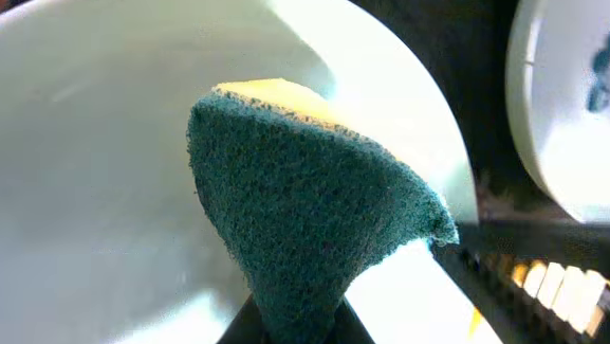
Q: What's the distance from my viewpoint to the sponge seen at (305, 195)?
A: 61 mm.
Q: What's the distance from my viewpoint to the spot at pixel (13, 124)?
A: 89 mm.
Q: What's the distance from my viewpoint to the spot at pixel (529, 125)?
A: 150 mm.
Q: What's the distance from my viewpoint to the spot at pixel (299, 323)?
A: 68 mm.
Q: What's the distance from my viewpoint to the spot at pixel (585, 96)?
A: 181 mm.
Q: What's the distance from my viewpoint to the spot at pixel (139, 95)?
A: 99 mm.
